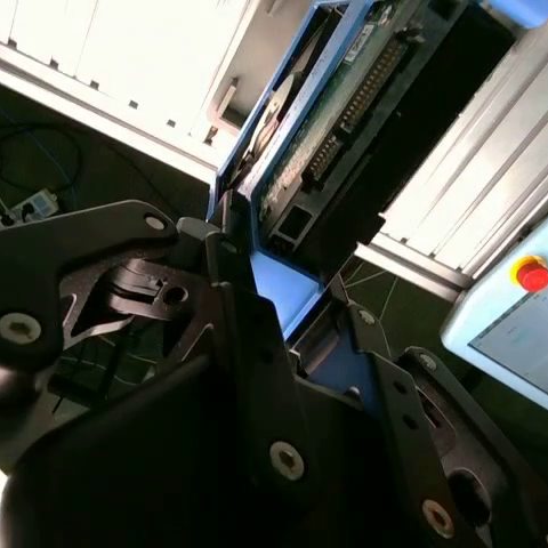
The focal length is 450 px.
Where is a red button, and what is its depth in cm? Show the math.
Pixel: (534, 276)
Edges: (523, 266), (544, 288)
Size in pixels = sqrt((544 - 523)^2 + (288 - 266)^2) = 30 px
Real size ≈ 3.1 cm
Depth = focal length * real size / size in pixels = 450 * 3.1 / 30 = 46.5 cm
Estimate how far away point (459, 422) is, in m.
0.10
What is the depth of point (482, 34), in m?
0.10
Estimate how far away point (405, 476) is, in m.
0.07
